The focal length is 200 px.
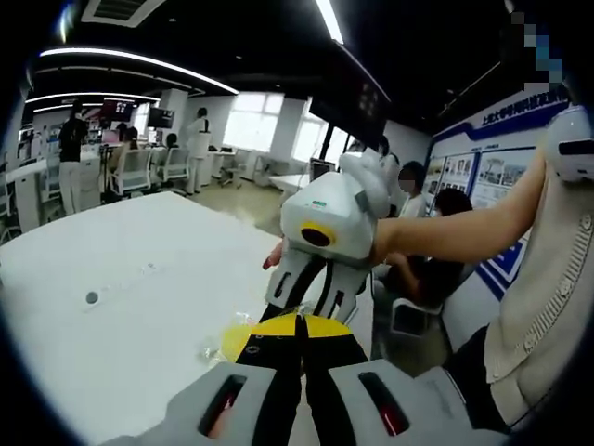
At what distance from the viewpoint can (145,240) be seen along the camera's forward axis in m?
0.505

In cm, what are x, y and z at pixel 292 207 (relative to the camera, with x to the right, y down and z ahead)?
(-0.6, -1.1, 13.7)

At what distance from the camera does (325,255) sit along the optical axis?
17.5cm

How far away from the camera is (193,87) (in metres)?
4.340

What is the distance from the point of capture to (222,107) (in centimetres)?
480.2

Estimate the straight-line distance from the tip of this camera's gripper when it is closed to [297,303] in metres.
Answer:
0.071

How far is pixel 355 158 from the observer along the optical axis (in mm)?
146

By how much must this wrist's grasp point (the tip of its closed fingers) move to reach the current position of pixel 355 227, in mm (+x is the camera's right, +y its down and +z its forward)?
(39, -48, 4)

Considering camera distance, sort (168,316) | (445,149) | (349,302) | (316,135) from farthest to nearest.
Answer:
(316,135) → (445,149) → (168,316) → (349,302)

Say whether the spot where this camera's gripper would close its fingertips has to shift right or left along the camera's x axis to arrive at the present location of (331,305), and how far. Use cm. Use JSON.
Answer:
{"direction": "right", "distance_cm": 3.0}

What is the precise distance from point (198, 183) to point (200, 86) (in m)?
3.671

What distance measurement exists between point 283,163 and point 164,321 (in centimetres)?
477.6

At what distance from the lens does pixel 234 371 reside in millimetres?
52

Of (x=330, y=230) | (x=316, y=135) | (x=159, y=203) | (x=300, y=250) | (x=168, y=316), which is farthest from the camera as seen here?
(x=316, y=135)

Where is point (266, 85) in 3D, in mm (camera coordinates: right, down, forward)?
(-916, -3695, 4302)

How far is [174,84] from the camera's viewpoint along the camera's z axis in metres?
3.811

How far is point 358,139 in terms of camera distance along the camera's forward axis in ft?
2.850

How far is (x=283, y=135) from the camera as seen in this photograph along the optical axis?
4681 millimetres

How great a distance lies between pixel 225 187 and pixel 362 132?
3.911m

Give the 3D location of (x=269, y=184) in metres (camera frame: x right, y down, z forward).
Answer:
(-0.791, -0.985, 4.875)

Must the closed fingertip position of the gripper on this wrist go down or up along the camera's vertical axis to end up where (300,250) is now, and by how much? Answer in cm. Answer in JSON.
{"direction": "up", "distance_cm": 2.5}

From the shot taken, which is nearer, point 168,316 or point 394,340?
point 168,316

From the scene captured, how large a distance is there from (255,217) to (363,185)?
2.974m

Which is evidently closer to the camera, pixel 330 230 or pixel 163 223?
pixel 330 230

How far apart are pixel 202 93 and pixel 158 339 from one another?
701.0 cm

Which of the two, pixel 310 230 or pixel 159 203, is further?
pixel 159 203

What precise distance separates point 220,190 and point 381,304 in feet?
12.497
